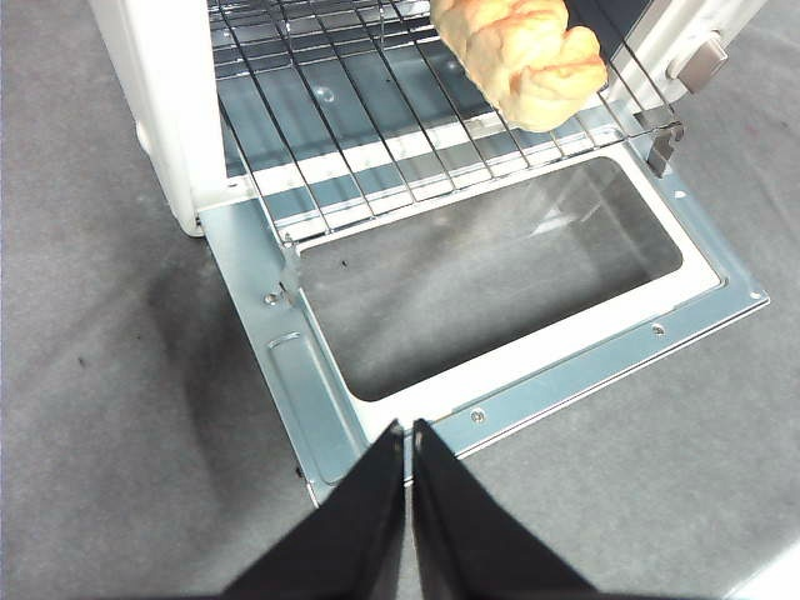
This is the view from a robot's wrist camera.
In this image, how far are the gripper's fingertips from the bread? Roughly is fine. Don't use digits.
two hundred thirty-eight millimetres
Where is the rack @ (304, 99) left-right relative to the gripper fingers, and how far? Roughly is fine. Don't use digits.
sixty-five millimetres left
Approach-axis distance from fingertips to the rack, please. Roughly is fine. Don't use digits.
two hundred sixty millimetres
